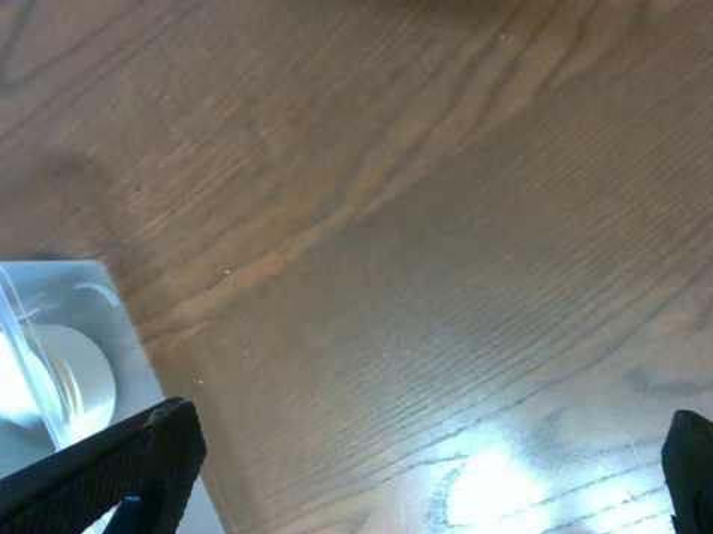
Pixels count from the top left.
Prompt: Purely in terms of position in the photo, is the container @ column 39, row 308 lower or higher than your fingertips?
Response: higher

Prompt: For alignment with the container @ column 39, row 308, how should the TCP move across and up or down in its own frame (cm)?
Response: left 26.2 centimetres, then down 8.9 centimetres

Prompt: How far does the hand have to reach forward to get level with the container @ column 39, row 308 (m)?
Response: 0.209 metres

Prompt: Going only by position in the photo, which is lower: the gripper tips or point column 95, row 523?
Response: point column 95, row 523

